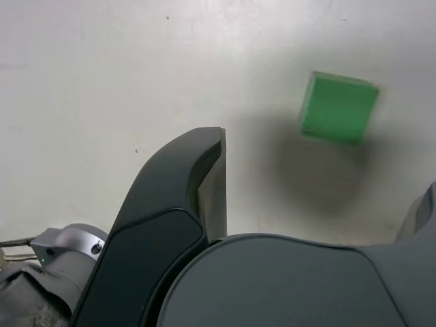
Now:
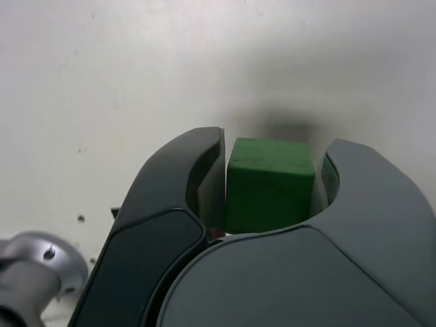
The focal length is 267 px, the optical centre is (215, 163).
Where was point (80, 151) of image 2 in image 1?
[137, 150]
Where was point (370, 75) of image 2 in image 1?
out of view
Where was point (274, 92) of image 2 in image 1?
hidden
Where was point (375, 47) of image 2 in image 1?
out of view
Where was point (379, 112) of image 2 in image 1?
out of view
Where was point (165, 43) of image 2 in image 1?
[237, 46]
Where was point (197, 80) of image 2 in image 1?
[266, 85]
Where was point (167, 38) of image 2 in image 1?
[240, 41]
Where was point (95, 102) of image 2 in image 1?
[159, 102]
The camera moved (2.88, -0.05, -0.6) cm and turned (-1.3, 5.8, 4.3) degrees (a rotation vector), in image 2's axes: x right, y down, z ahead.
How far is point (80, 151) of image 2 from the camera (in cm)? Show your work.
Match in image 1: (137, 150)
Lens distortion: small
With the camera's turn undone = (137, 150) rotated by (1.3, -5.8, -4.3) degrees = (106, 150)
Disparity in x = 106 − 80 = 26 px
Pixels from centre = 106 − 215 = -109 px
Depth = (focal length × move right − pixels from centre × move ahead) / disparity = (267 × 2.88 − (-109) × (-0.6)) / 26 = (768.96 − 65.4) / 26 = 703.56 / 26 = 27.1 cm
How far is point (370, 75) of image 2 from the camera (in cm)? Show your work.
Match in image 1: out of view, so can't triangulate
Depth ≈ 20.3 cm
